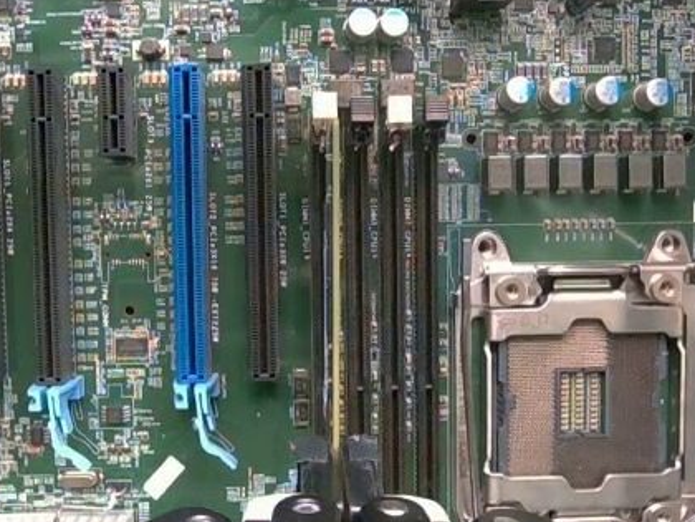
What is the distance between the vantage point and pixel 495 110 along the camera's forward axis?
0.655ft

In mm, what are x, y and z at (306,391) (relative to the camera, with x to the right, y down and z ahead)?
(-13, 40, 198)

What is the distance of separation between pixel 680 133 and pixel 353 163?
101mm

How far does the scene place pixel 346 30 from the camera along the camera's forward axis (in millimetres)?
189

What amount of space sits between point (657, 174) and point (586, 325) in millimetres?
50

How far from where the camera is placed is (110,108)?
0.182 meters

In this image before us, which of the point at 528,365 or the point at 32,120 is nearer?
the point at 32,120

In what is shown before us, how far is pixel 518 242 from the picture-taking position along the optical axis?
20.2 cm

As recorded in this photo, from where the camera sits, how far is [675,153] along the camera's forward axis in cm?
20.1

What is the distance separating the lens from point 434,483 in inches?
7.90

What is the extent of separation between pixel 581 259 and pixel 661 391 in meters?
0.048

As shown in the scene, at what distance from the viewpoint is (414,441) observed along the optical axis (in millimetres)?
200

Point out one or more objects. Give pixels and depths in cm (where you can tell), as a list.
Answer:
- ram (336, 333)
- open processor socket (581, 396): 20.4 cm
- motherboard (134, 267): 19.1 cm

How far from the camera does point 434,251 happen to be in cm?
19.8

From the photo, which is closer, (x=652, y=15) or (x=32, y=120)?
(x=32, y=120)

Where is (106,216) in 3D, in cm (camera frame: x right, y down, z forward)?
(-7.2, -1.3, 19.0)

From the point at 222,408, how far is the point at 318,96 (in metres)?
0.096
